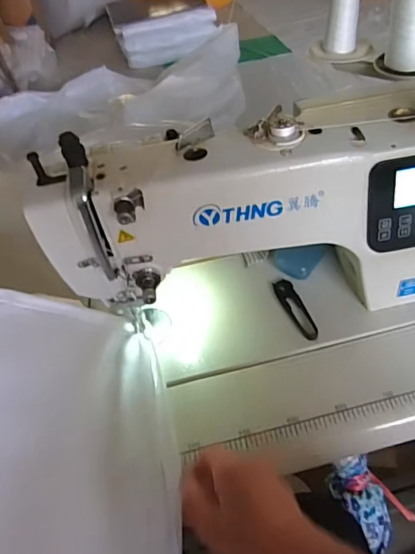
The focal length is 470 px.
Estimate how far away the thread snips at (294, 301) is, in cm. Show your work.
Edges: (277, 280), (314, 341)
Actual size ~ 8.7 cm
Apparent size = sqrt((314 - 277)**2 + (341 - 280)**2) = 71 px
Depth = focal length * actual size / apparent size = 470 * 8.7 / 71 = 57.6 cm
